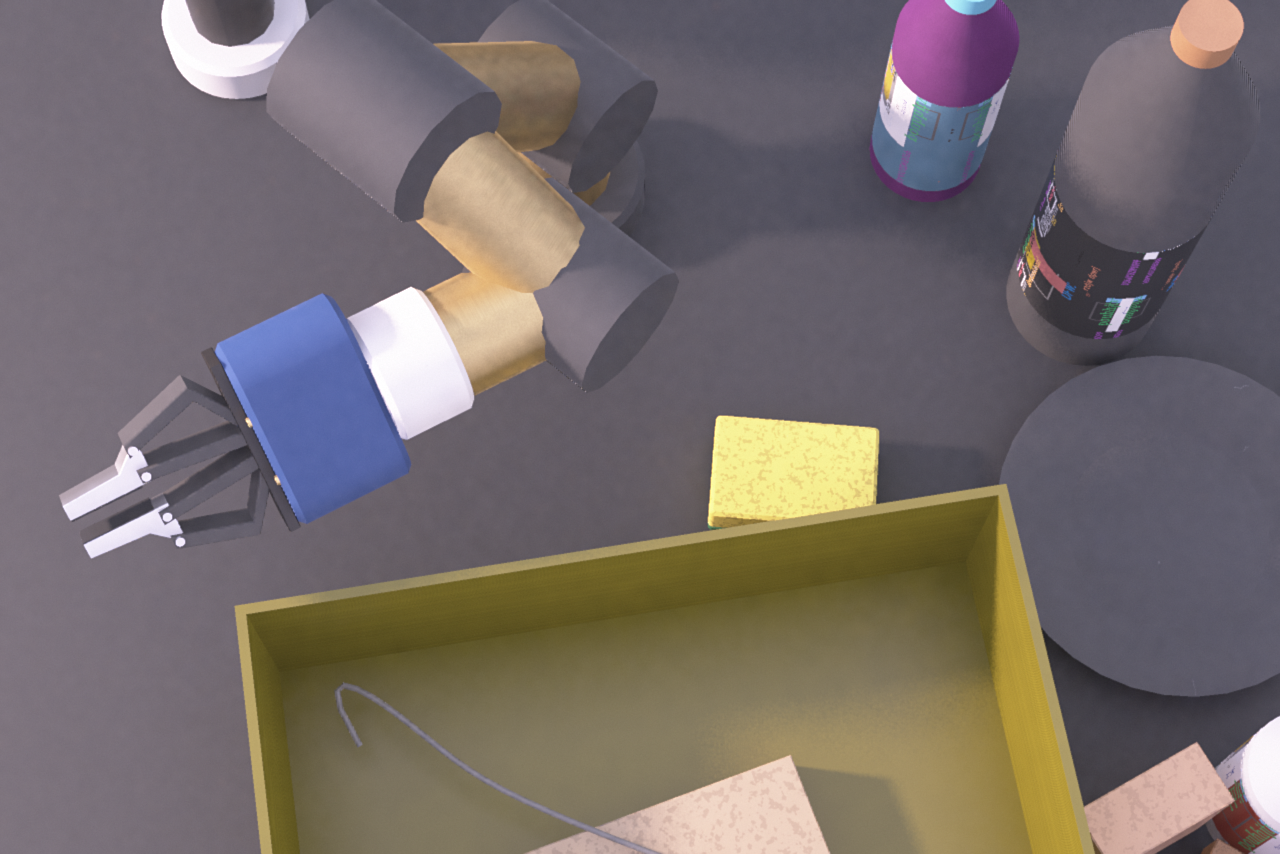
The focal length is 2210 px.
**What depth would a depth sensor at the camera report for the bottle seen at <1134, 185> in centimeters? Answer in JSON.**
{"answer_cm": 109}

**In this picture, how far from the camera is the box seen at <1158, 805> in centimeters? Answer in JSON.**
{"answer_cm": 113}

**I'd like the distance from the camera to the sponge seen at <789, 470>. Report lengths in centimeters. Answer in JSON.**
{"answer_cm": 124}

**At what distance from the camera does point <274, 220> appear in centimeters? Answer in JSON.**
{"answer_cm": 133}

